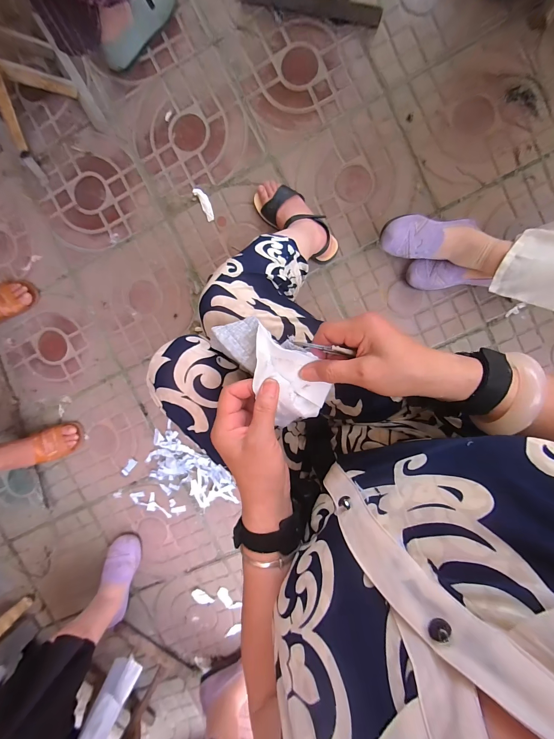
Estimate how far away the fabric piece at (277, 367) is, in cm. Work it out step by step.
Opposite edges: (240, 321), (316, 416)
Real size ≈ 12.4 cm
Size in the image = √((316 − 240)² + (416 − 321)²) = 122 px
Focal length ≈ 290 px
Depth = focal length × real size / size in the image = 290 × 12.4 / 122 = 29.5 cm
